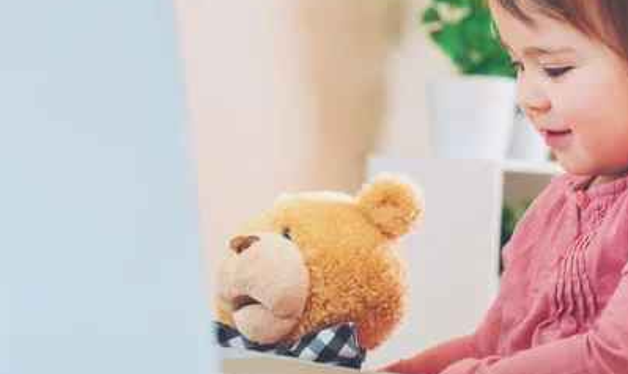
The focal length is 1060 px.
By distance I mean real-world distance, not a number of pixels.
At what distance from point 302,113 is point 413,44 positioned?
43 cm

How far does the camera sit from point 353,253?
1002 mm

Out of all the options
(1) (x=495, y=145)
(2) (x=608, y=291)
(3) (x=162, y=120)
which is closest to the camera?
(3) (x=162, y=120)

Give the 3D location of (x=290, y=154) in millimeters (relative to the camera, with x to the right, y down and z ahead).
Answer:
(-46, -63, 2069)

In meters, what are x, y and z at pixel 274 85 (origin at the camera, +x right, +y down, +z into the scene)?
(-0.07, -0.19, 2.02)

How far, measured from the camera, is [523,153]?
227 centimetres

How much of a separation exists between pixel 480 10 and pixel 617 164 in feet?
4.21

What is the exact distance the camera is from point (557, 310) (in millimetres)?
906

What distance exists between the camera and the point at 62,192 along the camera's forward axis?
1.42 ft

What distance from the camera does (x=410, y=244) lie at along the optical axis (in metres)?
2.13

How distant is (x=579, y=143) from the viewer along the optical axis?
0.91m

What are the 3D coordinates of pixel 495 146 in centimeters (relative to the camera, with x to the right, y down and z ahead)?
(36, -8, 211)

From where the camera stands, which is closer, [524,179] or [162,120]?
[162,120]

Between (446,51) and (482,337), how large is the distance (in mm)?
1234

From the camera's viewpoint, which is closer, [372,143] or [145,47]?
[145,47]

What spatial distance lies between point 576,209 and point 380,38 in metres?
1.39

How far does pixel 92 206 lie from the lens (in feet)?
1.38

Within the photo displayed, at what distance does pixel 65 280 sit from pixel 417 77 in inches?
80.0

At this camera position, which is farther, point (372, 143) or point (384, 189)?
point (372, 143)

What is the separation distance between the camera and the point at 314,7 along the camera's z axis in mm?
2116

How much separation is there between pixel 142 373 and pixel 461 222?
1688 mm

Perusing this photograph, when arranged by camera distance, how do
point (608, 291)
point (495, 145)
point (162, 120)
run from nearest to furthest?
1. point (162, 120)
2. point (608, 291)
3. point (495, 145)

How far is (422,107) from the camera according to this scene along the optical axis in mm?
2440
